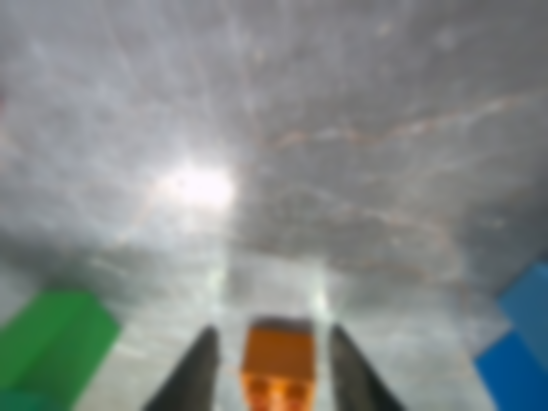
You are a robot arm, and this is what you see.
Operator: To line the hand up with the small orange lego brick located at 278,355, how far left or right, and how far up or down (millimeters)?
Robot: Right 2 mm, down 13 mm
